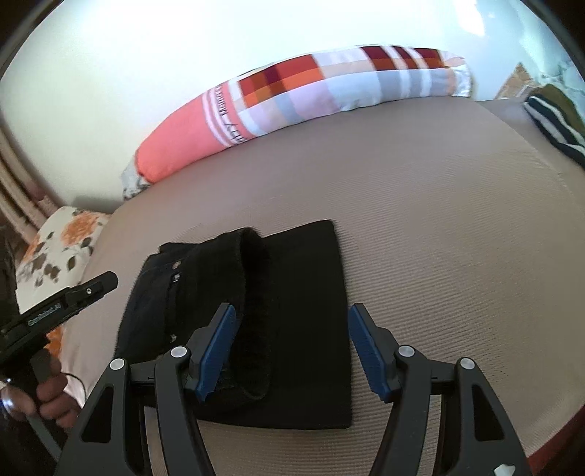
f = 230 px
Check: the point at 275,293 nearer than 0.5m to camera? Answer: Yes
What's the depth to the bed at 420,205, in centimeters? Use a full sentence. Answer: The bed at 420,205 is at a depth of 22.5cm.
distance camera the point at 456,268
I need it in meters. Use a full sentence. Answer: Along the camera's viewing axis, the point at 456,268 is 0.170m out.
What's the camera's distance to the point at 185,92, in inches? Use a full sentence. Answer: From the viewpoint of this photo, the point at 185,92 is 17.2in away.
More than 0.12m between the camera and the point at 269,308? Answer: Yes
